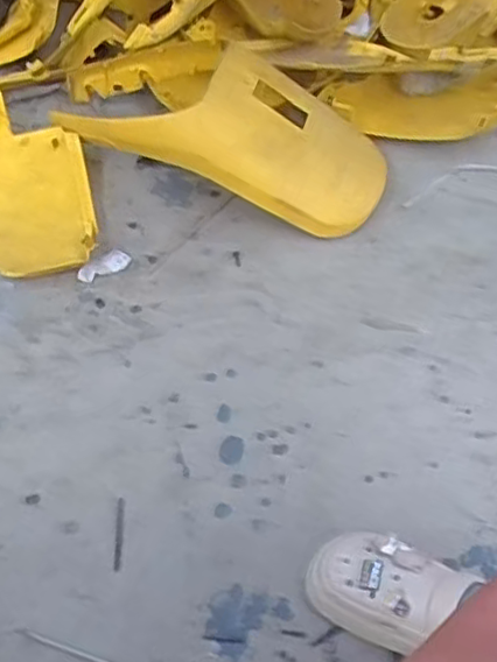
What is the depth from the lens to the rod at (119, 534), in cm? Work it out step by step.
Edge pixels: (121, 497), (117, 572)
True size across the line of sight ≈ 9.5 cm
Size in the image = √((121 - 117)² + (572 - 497)²) = 75 px
Focal length ≈ 720 px
Depth = focal length × true size / size in the image = 720 × 9.5 / 75 = 91.2 cm
